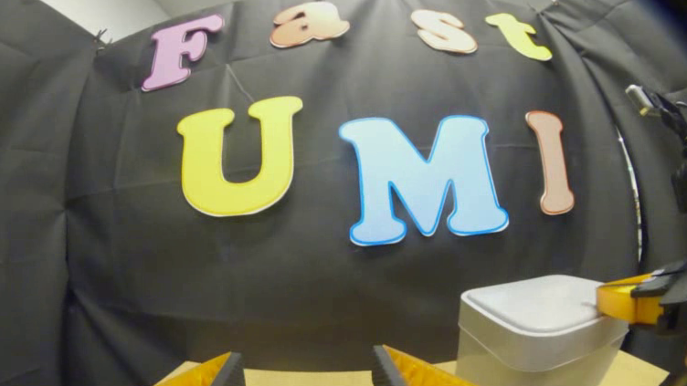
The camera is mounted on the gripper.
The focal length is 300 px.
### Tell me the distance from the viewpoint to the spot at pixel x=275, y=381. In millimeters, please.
about 594 mm

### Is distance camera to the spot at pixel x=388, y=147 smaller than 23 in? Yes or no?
no

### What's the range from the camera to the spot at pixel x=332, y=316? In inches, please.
about 26.8 in

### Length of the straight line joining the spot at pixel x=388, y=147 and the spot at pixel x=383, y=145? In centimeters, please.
about 1.5 cm

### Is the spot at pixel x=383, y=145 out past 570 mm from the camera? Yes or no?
yes

